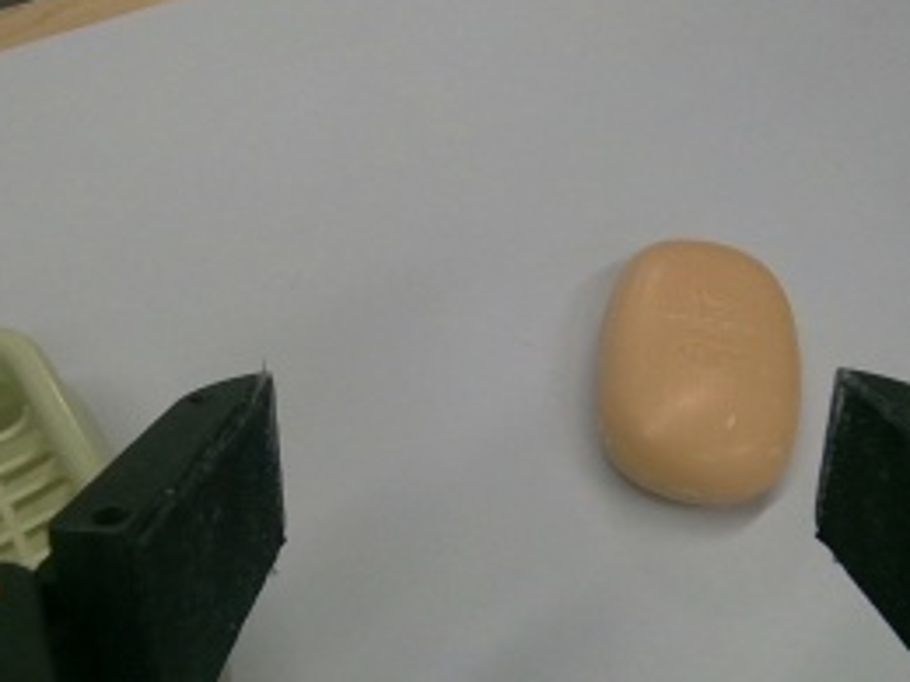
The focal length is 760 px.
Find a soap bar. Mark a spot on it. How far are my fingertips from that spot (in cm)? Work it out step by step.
Where the fingertips would meet: at (537, 425), depth ≈ 11.4 cm
Soap bar: at (701, 365), depth ≈ 21.0 cm
Forward = object depth - fingertip depth = 21.0 - 11.4 = 9.6 cm
Right of the fingertips ≈ 5.4 cm
Down from the fingertips ≈ -1.0 cm
Straight-line distance = √(forward² + right² + down²) = √(9.6² + 5.4² + (-1.0)²) = 11.1 cm
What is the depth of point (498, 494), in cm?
21.0
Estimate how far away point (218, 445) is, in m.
0.080
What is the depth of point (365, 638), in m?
0.186
